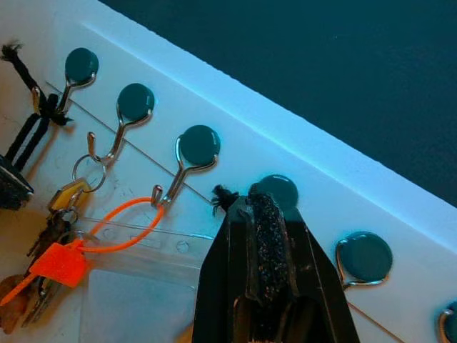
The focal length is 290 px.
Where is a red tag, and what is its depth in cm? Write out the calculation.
Location: (62, 264)
Endpoints: (42, 255), (86, 271)
Size in pixels = sqrt((86 - 42)**2 + (271 - 255)**2) = 47 px
Physical size ~ 2.2 cm
Distance from the camera = focal length * physical size / size in pixels = 290 * 2.2 / 47 = 13.6 cm
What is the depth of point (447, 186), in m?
0.12
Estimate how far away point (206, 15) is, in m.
0.16
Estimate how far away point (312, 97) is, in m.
0.14
